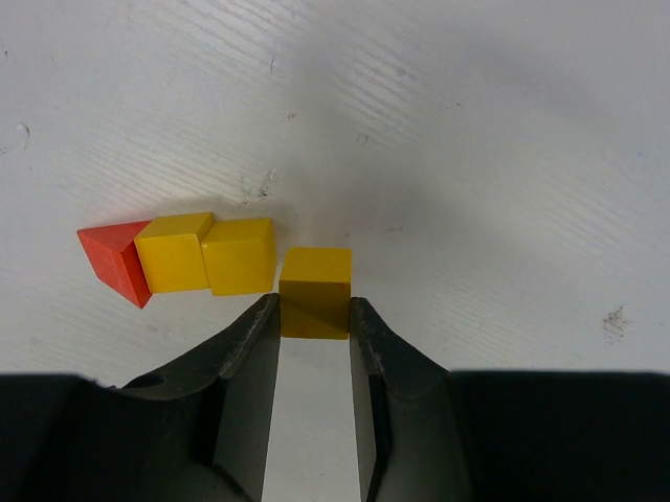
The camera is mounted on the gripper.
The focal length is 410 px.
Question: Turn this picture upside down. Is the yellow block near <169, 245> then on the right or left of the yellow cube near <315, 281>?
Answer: right

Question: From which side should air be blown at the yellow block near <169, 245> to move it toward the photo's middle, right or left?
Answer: left

